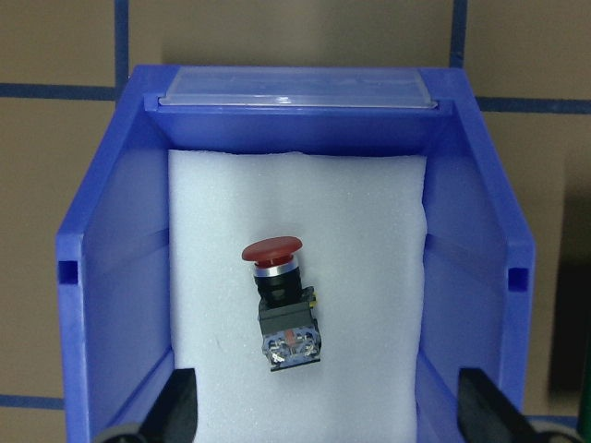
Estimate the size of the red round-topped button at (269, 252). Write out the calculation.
True span ≈ 3.7 cm
Endpoints: (243, 258), (301, 245)
Apparent span = √((301 − 243)² + (258 − 245)²) = 59 px
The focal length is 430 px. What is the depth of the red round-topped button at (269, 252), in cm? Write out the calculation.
Distance = focal length × true span ÷ apparent span = 430 × 3.7 ÷ 59 = 27.0 cm
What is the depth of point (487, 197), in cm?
20.1
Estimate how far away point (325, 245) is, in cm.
28.0
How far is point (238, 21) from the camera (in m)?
0.29
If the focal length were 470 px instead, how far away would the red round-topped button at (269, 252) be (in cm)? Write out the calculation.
Distance = focal length × true span ÷ apparent span = 470 × 3.7 ÷ 59 = 29.5 cm
